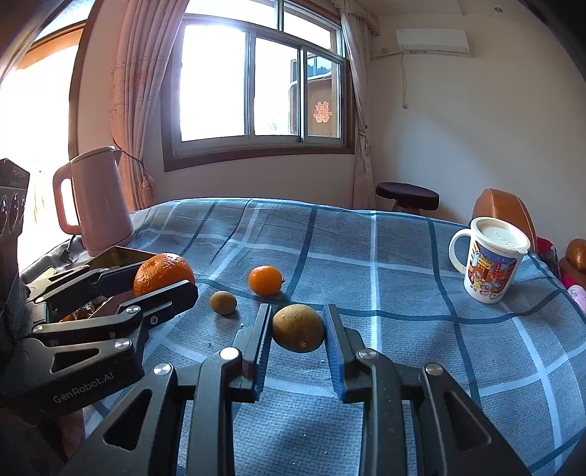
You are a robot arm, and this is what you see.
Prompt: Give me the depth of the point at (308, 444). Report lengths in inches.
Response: Approximately 4.3 inches.

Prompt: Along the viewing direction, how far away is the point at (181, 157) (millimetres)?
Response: The depth is 1047 millimetres.

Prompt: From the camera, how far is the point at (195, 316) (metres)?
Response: Estimated at 0.224 metres.

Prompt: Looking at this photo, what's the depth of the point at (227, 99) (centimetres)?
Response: About 117.5 centimetres from the camera.

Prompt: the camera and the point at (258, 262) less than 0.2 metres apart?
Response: No

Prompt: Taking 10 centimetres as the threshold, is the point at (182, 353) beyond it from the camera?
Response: Yes

